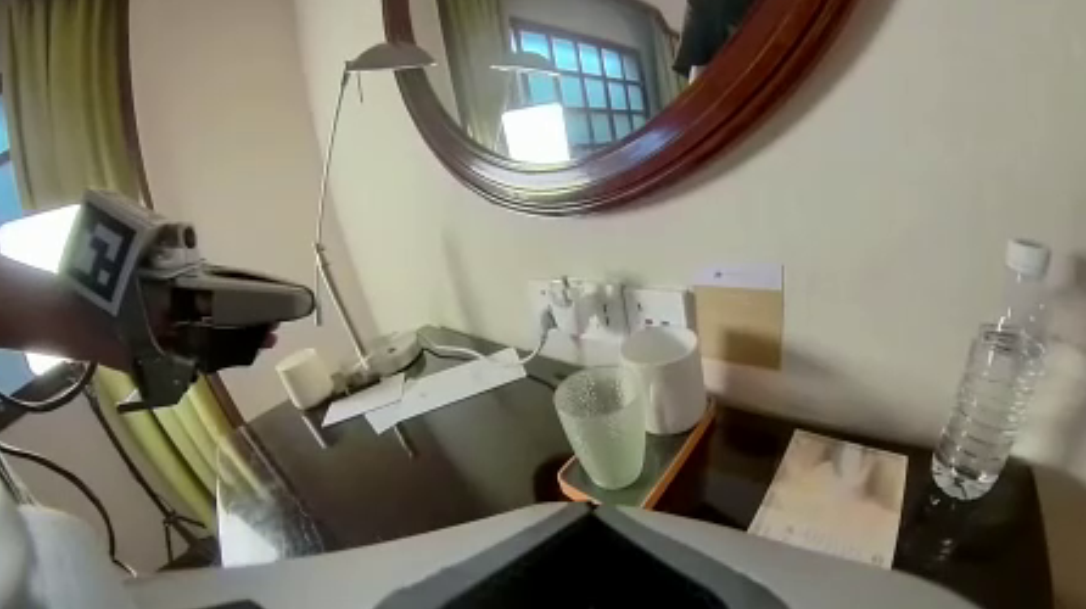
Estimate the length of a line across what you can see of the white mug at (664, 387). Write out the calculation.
Real size ≈ 11.5 cm
Edges: (654, 327), (672, 433)
Size in the image = √((672 - 654)² + (433 - 327)²) = 108 px
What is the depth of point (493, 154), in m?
0.519
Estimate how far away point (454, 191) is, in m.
0.641
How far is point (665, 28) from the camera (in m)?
0.303
